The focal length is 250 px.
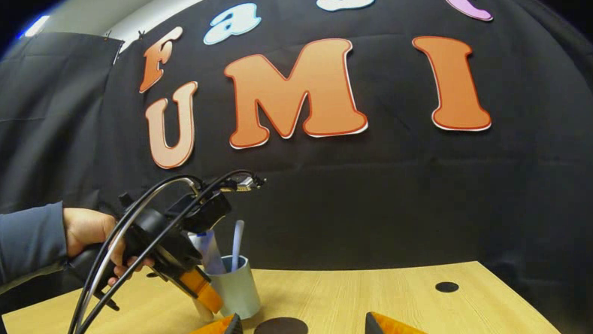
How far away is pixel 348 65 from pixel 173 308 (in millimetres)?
763

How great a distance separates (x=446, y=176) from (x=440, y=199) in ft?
0.21

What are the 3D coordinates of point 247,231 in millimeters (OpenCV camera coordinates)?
(-138, 200, 645)

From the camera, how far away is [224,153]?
65.4cm

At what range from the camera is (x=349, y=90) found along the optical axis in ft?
1.75

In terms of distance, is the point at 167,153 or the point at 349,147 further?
the point at 167,153

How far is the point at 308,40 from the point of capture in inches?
22.38

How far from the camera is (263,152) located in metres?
0.61

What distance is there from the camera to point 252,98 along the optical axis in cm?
61.5

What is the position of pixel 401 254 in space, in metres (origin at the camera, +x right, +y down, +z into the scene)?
(0.261, 0.233, 0.516)

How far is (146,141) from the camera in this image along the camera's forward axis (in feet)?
2.54

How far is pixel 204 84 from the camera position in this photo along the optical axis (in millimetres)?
677

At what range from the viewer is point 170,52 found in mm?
750

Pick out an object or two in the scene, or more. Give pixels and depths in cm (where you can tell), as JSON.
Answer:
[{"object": "cup", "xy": [239, 289], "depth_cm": 33.8}, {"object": "coaster", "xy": [280, 332], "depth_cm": 30.8}, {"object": "grey sleeve", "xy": [7, 249]}]

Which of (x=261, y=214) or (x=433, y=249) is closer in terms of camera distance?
(x=433, y=249)

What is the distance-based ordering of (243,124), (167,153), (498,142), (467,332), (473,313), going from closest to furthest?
(467,332), (473,313), (498,142), (243,124), (167,153)

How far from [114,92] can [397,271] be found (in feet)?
4.40

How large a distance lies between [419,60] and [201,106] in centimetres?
61.0
